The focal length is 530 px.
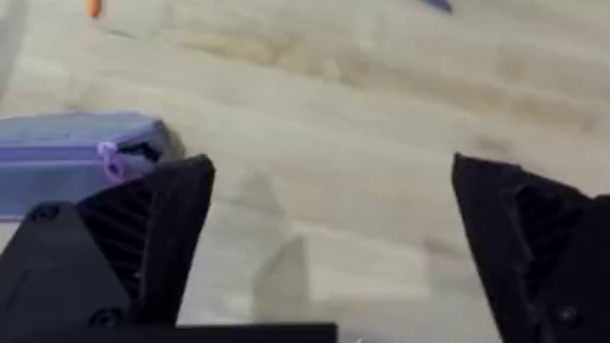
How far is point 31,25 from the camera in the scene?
0.496 meters

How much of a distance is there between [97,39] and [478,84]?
36.5 cm

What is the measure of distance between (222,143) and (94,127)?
111 mm

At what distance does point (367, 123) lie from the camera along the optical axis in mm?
487

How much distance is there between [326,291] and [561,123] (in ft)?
0.905

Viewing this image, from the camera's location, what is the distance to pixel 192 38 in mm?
500

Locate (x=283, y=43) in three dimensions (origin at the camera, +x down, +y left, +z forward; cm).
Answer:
(-12.4, 2.1, 50.4)

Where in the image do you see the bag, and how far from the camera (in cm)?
(6,166), 37.0 cm

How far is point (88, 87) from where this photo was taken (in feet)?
1.588

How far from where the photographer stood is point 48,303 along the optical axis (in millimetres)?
117

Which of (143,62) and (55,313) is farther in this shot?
(143,62)

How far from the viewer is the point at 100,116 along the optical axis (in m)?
0.446

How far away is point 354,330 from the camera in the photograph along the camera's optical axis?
1.457 ft

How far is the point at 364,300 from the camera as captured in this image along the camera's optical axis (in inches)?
17.71

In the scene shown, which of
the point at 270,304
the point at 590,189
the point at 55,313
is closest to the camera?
the point at 55,313

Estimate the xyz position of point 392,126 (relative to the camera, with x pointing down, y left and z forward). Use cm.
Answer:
(-4.3, -8.2, 48.8)

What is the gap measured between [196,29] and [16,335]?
0.430 meters
